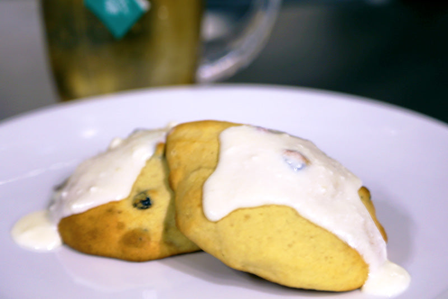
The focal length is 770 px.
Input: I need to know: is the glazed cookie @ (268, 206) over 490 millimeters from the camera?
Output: no
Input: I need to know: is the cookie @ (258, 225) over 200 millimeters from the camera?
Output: yes
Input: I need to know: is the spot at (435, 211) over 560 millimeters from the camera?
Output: no
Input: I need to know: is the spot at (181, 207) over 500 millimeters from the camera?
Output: no
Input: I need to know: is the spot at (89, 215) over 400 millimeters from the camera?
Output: no
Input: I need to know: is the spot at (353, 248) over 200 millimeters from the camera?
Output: yes
